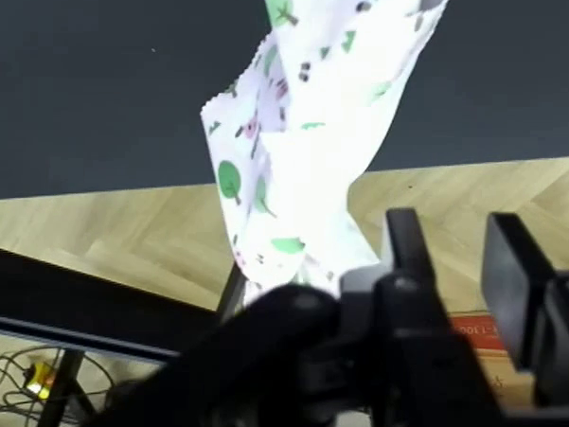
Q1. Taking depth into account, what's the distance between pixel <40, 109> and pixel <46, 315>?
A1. 18.4 centimeters

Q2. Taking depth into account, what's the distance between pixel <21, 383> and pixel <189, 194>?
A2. 104.3 centimeters

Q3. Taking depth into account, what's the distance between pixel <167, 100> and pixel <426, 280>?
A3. 41.9 centimeters

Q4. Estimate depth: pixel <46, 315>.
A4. 42.4 centimeters

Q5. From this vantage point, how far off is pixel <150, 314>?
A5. 44.5 centimeters

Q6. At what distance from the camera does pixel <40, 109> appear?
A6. 53.6 centimeters

